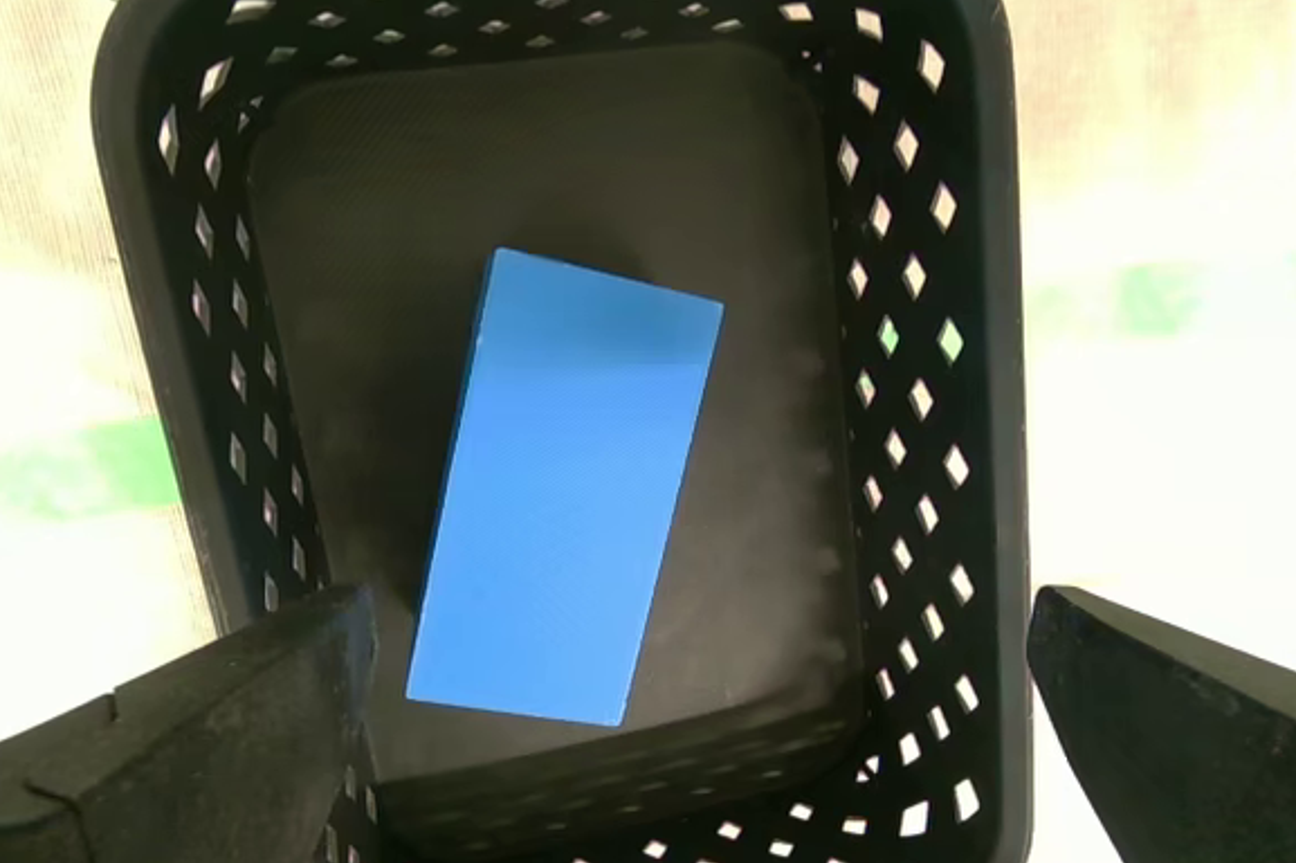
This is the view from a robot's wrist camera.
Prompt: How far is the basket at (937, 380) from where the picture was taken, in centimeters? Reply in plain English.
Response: Seen from the camera, the basket at (937, 380) lies at a depth of 16.8 cm.

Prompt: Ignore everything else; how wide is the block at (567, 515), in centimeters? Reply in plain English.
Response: The true width of the block at (567, 515) is 4.0 cm.

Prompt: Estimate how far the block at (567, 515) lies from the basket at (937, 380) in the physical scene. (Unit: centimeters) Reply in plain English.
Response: The vector from the basket at (937, 380) to the block at (567, 515) has a length of 7.6 cm.

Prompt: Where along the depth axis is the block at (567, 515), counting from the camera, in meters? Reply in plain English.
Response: The block at (567, 515) is at a depth of 0.154 m.

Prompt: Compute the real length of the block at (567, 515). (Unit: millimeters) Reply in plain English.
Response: The length of the block at (567, 515) is about 79 mm.

